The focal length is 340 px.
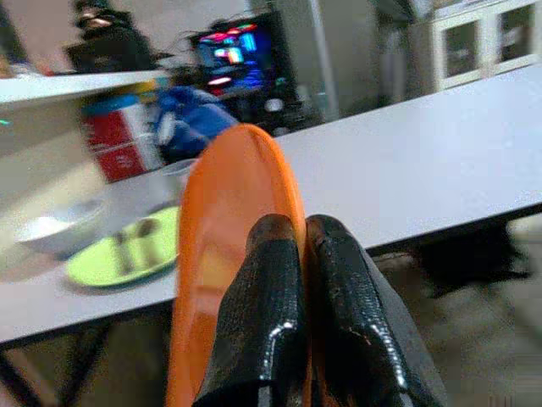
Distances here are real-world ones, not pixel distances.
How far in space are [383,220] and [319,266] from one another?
0.38m

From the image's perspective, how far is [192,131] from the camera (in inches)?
43.64

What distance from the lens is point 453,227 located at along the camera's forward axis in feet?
1.25

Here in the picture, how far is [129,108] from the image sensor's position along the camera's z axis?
3.500 ft

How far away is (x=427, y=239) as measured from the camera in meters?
0.39

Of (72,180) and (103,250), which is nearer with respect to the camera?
(103,250)

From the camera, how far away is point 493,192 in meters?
0.43

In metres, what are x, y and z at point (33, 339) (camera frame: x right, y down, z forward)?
(-0.288, 0.171, 0.413)

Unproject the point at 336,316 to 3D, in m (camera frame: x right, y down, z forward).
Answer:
(0.012, 0.021, 0.060)

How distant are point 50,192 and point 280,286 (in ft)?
3.21

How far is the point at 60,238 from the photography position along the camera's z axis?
566mm

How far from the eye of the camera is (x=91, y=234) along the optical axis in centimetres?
62.0

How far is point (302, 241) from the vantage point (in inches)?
3.42

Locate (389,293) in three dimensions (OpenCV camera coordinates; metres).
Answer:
(0.023, 0.018, 0.066)

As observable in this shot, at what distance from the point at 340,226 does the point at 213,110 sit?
1.12 m

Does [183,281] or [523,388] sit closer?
[183,281]

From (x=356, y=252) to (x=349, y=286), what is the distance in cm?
1.2

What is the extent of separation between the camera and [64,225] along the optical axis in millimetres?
658

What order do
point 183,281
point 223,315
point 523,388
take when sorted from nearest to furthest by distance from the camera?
point 223,315 → point 183,281 → point 523,388

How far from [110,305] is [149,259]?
92 mm

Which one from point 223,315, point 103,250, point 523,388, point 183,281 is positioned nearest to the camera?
point 223,315

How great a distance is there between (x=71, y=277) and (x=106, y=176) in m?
0.64
